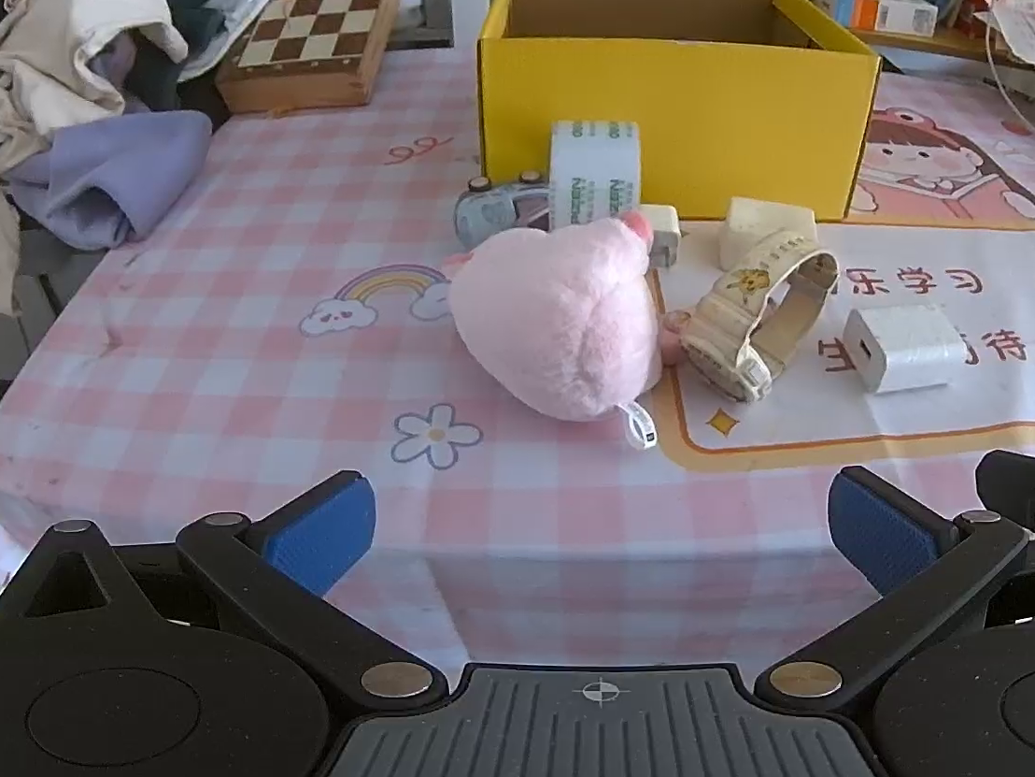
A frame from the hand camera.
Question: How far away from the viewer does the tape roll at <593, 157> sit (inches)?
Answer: about 13.4 in

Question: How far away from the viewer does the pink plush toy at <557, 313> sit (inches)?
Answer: about 10.3 in

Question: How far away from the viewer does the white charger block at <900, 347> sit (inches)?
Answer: about 12.2 in

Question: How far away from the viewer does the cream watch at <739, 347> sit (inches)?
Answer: about 10.9 in

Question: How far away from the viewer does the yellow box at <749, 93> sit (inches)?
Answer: about 15.2 in

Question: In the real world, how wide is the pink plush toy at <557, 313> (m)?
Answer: about 0.083 m

